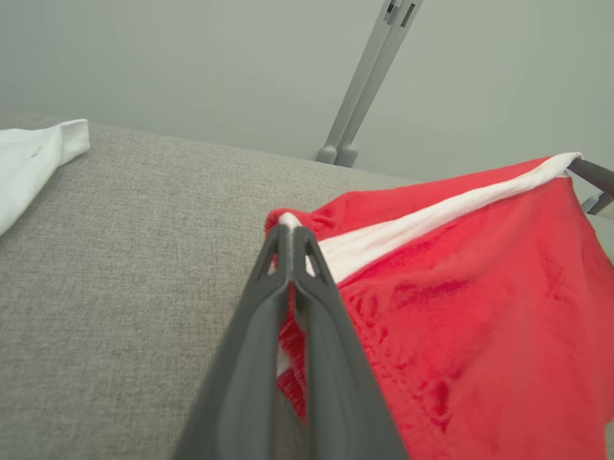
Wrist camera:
Please tell me whether the surface at <233, 32> or the leaning metal strut at <368, 84> is farther from the camera. The leaning metal strut at <368, 84>
Which has the larger depth value, the surface at <115, 440> or the surface at <15, 202>? The surface at <15, 202>
Can you tell how far the surface at <162, 39> is from the camera? About 15.3 inches
Which is closer: the surface at <254, 220>, the surface at <177, 269>? The surface at <177, 269>
What distance separates the surface at <115, 440> from the leaning metal strut at <368, 84>? About 22.2 inches
What is the distance between the camera and the surface at <125, 226>? About 5.8 inches
What's the length of the vector from the surface at <162, 39> to the surface at <233, 32>? About 3.7 inches
